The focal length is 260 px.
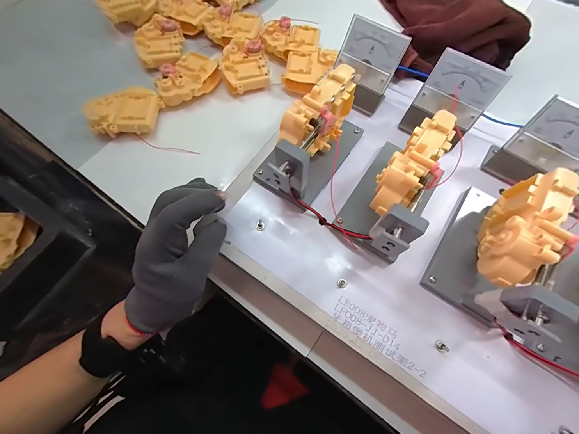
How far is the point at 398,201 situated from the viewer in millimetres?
208

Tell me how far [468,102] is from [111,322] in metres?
0.41

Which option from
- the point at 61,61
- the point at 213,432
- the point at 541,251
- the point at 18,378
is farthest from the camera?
the point at 61,61

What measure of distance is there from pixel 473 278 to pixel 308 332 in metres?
0.17

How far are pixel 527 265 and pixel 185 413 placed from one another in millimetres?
454

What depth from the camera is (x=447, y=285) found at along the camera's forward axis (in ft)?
0.77

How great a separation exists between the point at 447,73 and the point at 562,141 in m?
0.12

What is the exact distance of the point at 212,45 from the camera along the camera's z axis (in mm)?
445

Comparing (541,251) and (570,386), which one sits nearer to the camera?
(541,251)

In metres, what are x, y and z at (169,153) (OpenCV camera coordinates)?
(-0.200, -0.106, 0.434)

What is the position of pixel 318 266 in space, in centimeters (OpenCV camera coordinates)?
(2.8, 4.8, 25.2)

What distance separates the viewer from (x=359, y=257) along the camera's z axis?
0.831 ft

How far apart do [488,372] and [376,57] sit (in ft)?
1.04

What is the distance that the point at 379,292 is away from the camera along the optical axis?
0.796ft

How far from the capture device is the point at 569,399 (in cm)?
21.3

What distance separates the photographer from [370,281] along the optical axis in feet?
0.81

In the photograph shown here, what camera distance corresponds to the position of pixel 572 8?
0.49 meters

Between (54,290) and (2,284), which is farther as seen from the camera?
(54,290)

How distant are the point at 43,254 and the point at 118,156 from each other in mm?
168

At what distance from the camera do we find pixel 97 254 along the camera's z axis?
38.2cm

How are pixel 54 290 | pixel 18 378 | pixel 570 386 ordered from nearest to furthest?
pixel 570 386 → pixel 18 378 → pixel 54 290

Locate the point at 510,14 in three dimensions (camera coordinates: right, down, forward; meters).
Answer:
(0.298, -0.273, 0.352)

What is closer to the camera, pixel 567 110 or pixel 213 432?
pixel 567 110
